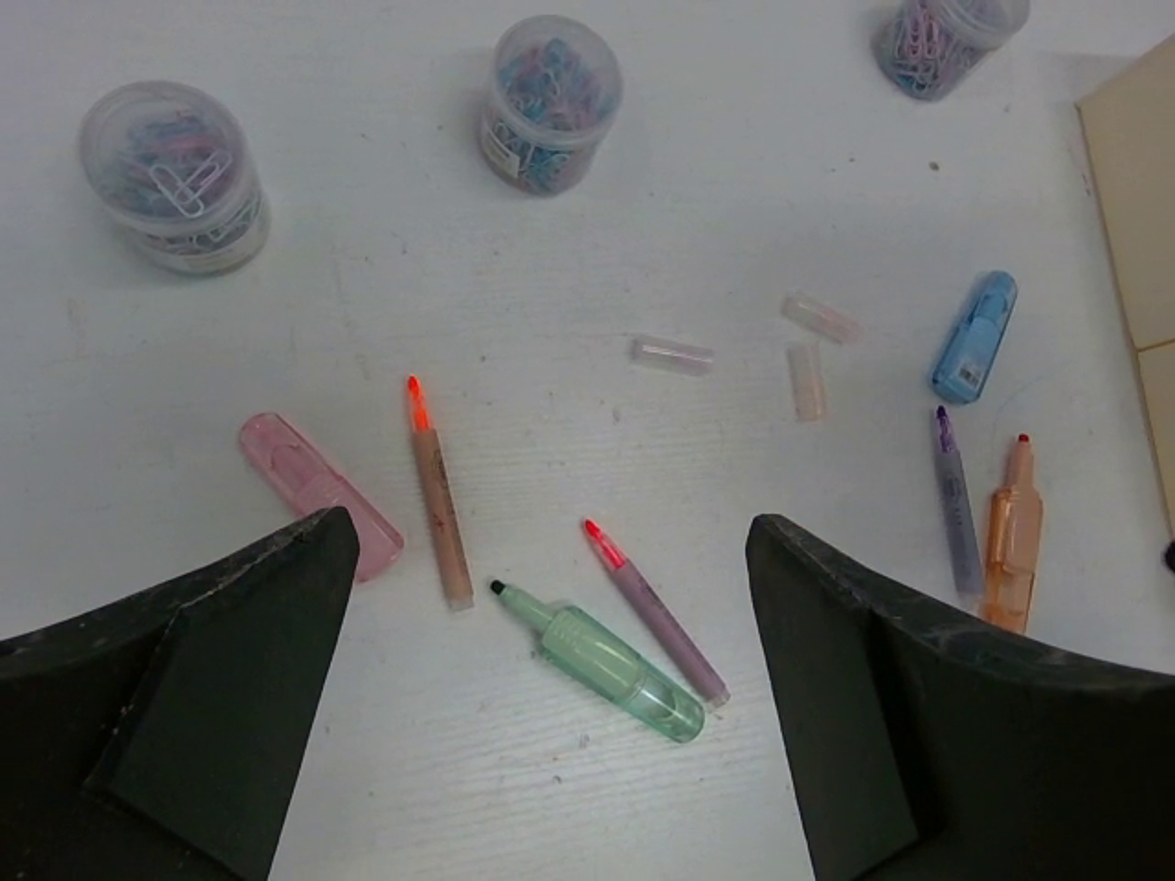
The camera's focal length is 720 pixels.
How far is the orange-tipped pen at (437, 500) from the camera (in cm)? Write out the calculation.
True size ~ 10.5 cm
Opposite edges: (411, 376), (461, 608)
Apparent size = sqrt((461 - 411)**2 + (608 - 376)**2) = 237 px
Distance = focal length * true size / apparent size = 720 * 10.5 / 237 = 31.9 cm
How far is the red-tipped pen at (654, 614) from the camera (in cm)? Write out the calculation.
True size ~ 10.6 cm
Opposite edges: (584, 523), (723, 703)
Apparent size = sqrt((723 - 584)**2 + (703 - 523)**2) = 227 px
Distance = focal length * true size / apparent size = 720 * 10.6 / 227 = 33.6 cm
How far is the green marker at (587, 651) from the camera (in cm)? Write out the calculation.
True size ~ 11.7 cm
Opposite edges: (490, 586), (702, 727)
Apparent size = sqrt((702 - 490)**2 + (727 - 586)**2) = 255 px
Distance = focal length * true size / apparent size = 720 * 11.7 / 255 = 33.0 cm
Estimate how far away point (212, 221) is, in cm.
27.2
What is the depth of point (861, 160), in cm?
40.8
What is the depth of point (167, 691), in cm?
8.4
